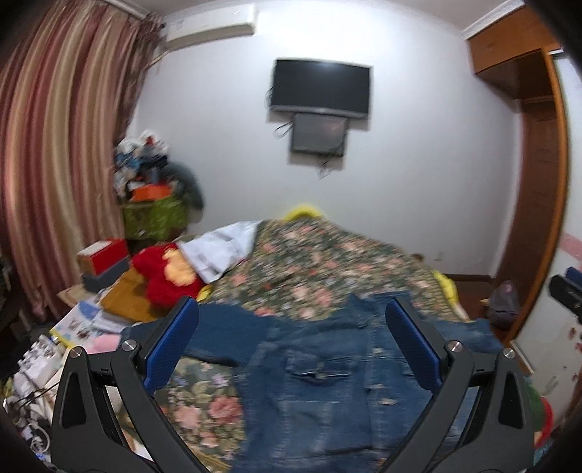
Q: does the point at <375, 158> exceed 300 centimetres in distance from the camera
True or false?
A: False.
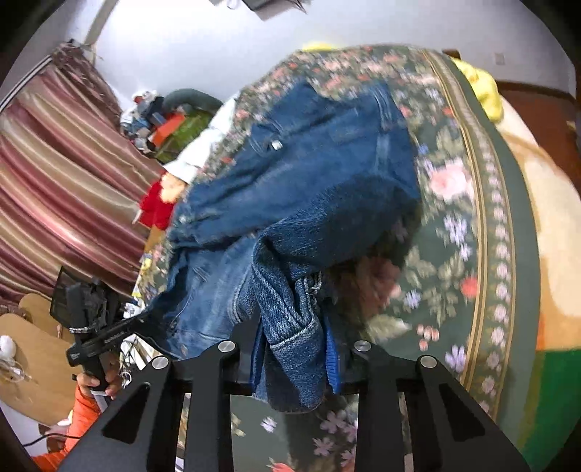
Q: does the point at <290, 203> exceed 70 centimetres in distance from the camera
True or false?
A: False.
